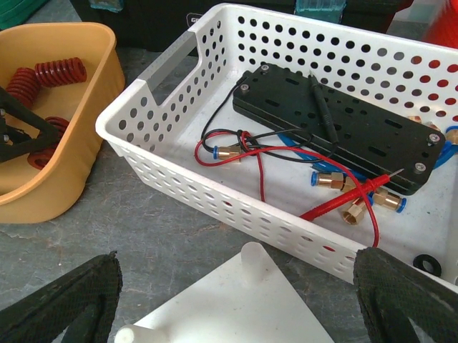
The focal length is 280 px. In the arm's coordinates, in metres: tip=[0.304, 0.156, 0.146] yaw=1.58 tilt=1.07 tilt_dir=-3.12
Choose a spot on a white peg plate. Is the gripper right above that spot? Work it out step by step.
White peg plate: pixel (236, 308)
Spot straight below the gripper: (237, 313)
Error right in the image ≈ -0.001 m
Error up in the image ≈ 0.004 m
Image right, in the arm's axes = (cos(yaw), sin(yaw)) = (cos(1.58), sin(1.58)) = (-0.009, 1.000)
Image up, in the arm's axes = (-sin(yaw), cos(yaw)) = (-1.000, -0.009)
Move = error right * image right + error up * image up = -0.001 * (-0.009, 1.000) + 0.004 * (-1.000, -0.009) = (-0.004, -0.001) m
Goal = tip + move = (0.304, 0.156) + (-0.004, -0.001) = (0.300, 0.155) m
Length of the move = sqrt((-0.004)^2 + (-0.001)^2) = 0.004 m
Lined up (within 0.02 m)? 0.004 < 0.02, so yes
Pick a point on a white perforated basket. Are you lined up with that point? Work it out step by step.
White perforated basket: pixel (165, 164)
Spot straight below the gripper: (237, 313)
Error right in the image ≈ -0.045 m
Error up in the image ≈ 0.081 m
Image right, in the arm's axes = (cos(yaw), sin(yaw)) = (cos(1.58), sin(1.58)) = (-0.009, 1.000)
Image up, in the arm's axes = (-sin(yaw), cos(yaw)) = (-1.000, -0.009)
Move = error right * image right + error up * image up = -0.045 * (-0.009, 1.000) + 0.081 * (-1.000, -0.009) = (-0.081, -0.046) m
Goal = tip + move = (0.304, 0.156) + (-0.081, -0.046) = (0.223, 0.110) m
Length of the move = sqrt((-0.081)^2 + (-0.046)^2) = 0.093 m
Lined up (within 0.02 m)? 0.093 >= 0.02, so no
